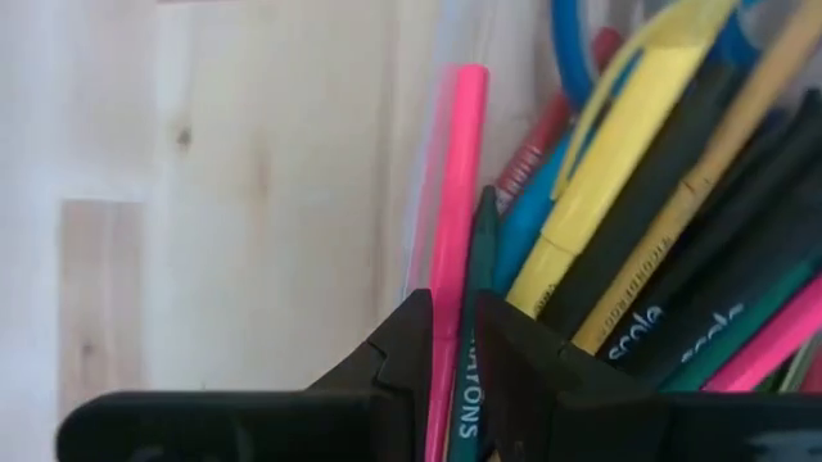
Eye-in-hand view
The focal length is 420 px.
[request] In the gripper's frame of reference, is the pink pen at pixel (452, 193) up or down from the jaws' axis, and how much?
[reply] 2.5 centimeters up.
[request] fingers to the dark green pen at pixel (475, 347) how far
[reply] Roughly 1.3 centimeters.
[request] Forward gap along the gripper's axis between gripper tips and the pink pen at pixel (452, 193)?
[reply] Roughly 1.9 centimeters.
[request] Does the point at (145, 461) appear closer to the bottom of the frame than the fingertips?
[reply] Yes.
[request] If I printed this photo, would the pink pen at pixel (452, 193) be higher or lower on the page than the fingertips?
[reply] Higher.
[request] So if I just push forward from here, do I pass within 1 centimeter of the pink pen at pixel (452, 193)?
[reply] No.
